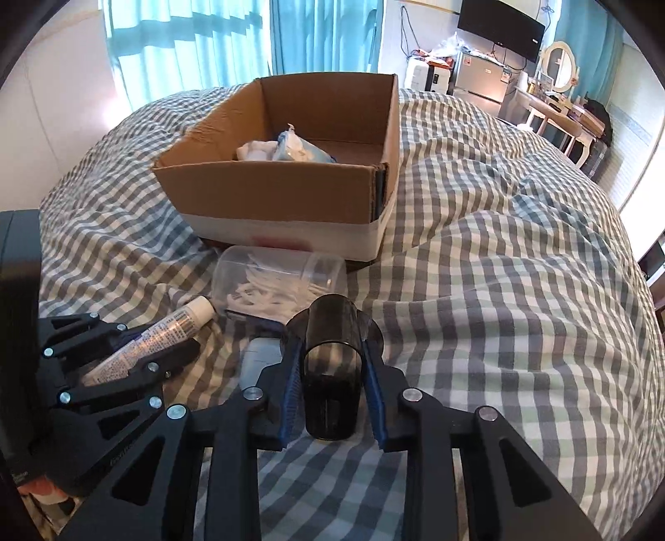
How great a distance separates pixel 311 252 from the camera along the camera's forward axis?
0.188 meters

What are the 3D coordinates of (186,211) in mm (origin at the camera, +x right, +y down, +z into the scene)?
(-129, -60, 194)

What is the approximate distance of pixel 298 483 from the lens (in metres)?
0.097

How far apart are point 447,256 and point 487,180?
0.172 metres

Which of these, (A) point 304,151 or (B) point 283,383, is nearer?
(B) point 283,383

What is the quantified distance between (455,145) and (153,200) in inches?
16.87

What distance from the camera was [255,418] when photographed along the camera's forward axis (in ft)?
0.220

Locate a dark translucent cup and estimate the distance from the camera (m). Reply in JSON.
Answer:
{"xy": [333, 366], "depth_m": 0.095}

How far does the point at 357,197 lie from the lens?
0.463 feet

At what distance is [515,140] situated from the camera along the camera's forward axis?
402 mm

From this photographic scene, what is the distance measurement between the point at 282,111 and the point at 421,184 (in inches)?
8.54

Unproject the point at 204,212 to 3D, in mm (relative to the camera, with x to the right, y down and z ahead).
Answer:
(-106, -55, 188)

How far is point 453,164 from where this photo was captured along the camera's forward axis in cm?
29.7

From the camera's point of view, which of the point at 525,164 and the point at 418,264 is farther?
the point at 525,164

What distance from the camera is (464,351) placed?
13.4cm

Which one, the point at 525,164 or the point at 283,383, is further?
the point at 525,164

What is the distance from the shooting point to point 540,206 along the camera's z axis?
0.220 metres

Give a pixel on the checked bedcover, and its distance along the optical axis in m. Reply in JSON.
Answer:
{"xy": [499, 291], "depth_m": 0.148}

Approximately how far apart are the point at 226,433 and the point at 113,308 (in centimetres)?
17.6
